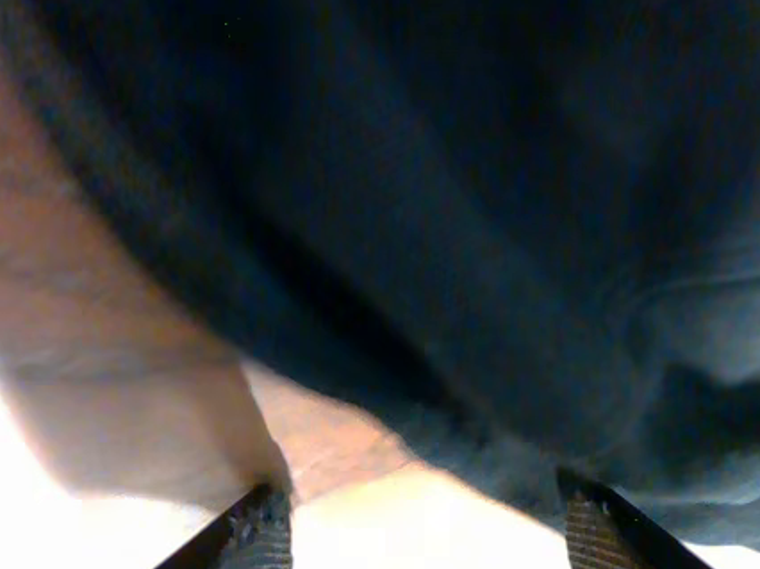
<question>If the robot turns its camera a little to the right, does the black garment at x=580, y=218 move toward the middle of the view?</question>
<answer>Yes.</answer>
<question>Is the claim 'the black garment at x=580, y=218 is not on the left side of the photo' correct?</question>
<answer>Yes.</answer>
